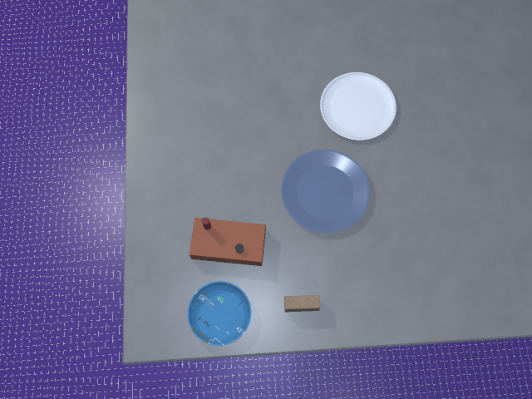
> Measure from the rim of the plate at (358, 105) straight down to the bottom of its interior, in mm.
8
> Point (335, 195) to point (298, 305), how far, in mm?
213
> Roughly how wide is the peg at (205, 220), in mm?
12
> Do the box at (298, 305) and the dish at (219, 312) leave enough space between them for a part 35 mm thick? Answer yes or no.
yes
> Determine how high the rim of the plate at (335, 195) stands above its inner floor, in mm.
9
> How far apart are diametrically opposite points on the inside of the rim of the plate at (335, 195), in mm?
153
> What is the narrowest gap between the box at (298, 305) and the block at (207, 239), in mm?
68
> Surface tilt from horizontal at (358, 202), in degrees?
19
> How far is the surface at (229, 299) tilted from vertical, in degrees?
90
